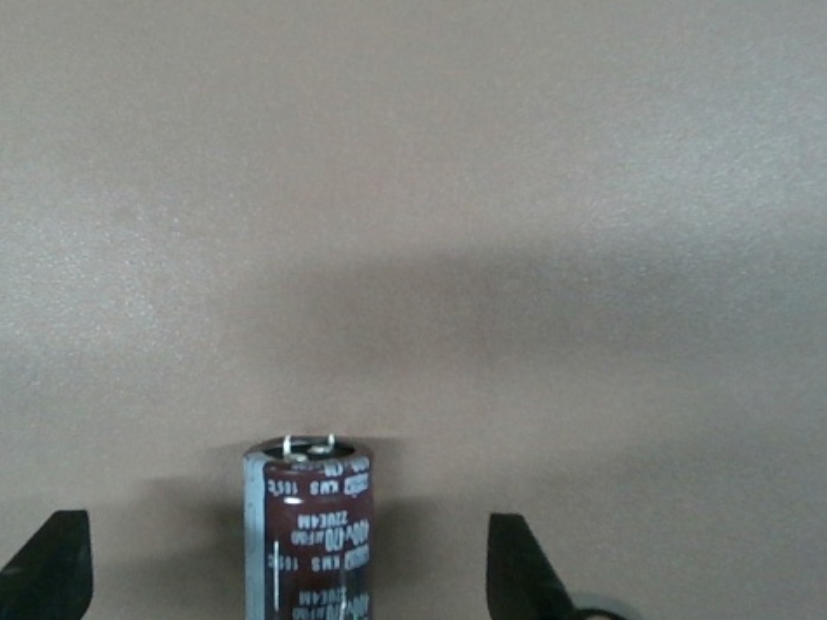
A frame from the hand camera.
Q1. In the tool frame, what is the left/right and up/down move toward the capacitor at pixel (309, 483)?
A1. 0.6 centimeters right and 2.4 centimeters up

